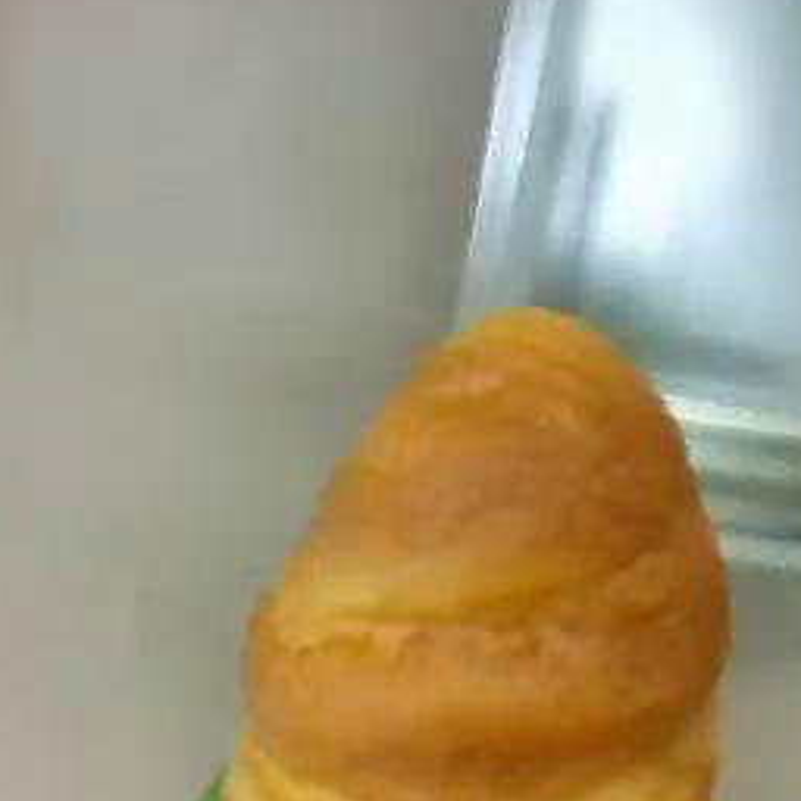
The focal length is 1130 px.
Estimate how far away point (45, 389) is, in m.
0.269
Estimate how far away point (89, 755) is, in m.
0.308
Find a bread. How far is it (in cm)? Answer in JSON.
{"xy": [480, 758], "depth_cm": 8.6}
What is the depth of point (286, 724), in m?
0.093
